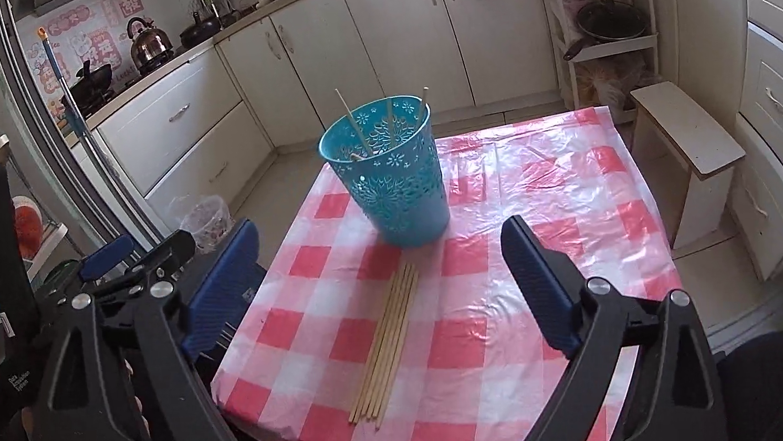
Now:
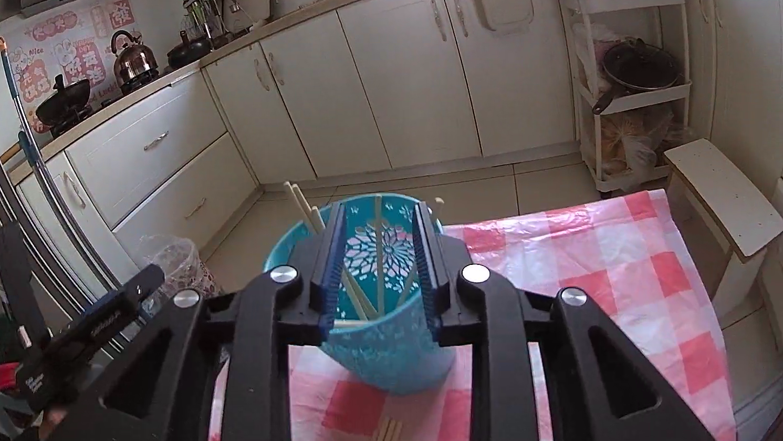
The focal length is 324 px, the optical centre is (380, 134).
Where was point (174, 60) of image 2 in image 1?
[187, 40]
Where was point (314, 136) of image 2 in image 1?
[324, 97]
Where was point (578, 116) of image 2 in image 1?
[559, 68]
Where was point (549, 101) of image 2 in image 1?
[531, 54]
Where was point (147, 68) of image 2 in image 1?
[163, 49]
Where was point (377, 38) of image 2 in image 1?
[376, 6]
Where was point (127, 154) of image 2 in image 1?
[154, 127]
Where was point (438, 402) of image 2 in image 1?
[439, 248]
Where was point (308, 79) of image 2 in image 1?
[315, 46]
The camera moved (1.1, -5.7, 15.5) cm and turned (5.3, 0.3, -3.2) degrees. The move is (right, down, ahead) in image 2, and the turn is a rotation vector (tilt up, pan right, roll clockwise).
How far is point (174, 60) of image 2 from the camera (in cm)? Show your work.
Same point in image 1: (187, 40)
Lens distortion: too large to triangulate
Estimated depth ≈ 140.5 cm
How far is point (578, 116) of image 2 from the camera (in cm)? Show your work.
Same point in image 1: (559, 68)
Lens distortion: too large to triangulate
Estimated depth ≈ 97.1 cm
